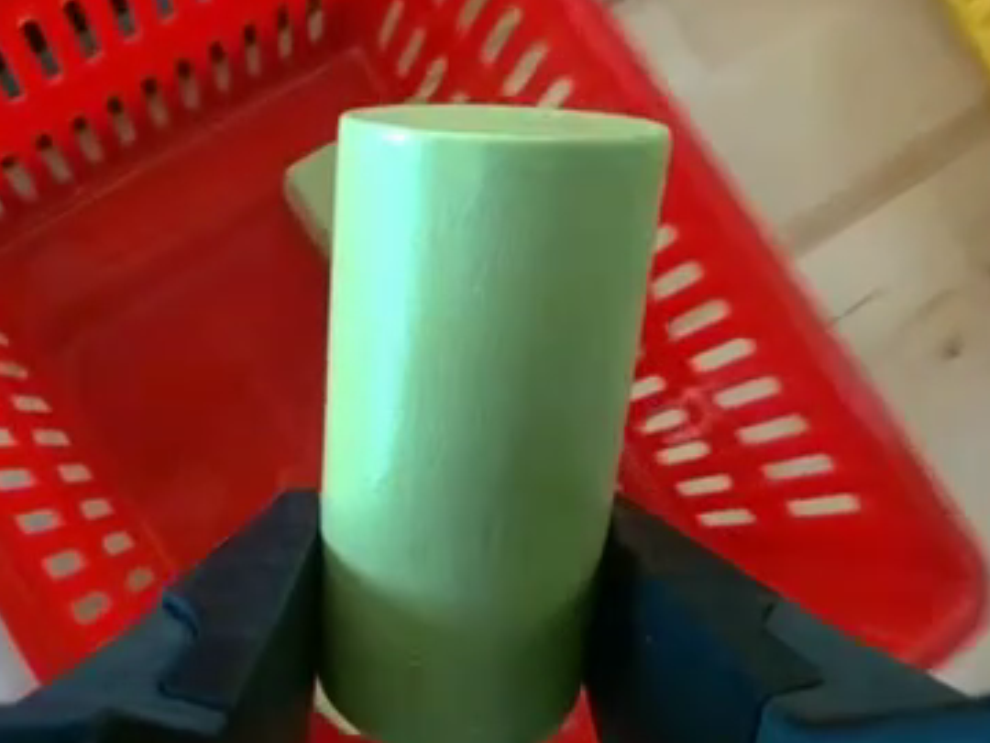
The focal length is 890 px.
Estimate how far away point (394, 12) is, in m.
0.166
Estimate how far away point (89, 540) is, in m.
0.141
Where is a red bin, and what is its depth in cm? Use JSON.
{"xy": [4, 290], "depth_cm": 16.7}
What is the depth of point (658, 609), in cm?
7.8
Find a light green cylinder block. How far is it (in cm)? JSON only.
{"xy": [485, 315], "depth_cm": 7.4}
